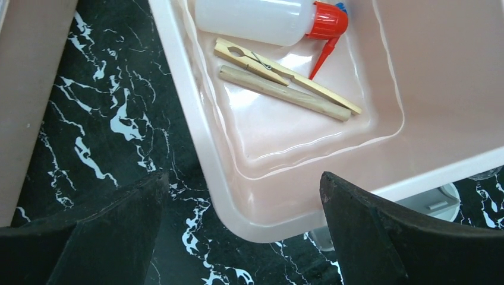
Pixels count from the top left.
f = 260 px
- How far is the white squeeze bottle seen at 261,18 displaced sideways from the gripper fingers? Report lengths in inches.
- Roughly 0.6 inches to the right for the white squeeze bottle seen at 261,18.
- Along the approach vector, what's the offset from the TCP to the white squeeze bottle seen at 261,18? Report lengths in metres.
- I'd say 0.162 metres.
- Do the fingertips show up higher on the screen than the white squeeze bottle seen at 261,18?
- No.
